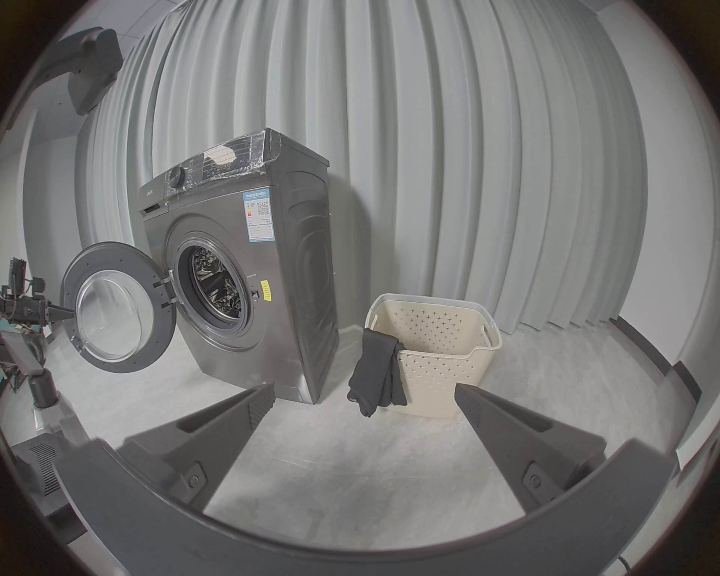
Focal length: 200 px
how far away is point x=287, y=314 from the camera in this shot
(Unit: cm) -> 47.3 centimetres
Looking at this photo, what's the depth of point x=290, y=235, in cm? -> 44.4 centimetres
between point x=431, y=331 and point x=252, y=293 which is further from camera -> point x=431, y=331
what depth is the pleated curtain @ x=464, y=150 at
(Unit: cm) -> 66.4 centimetres
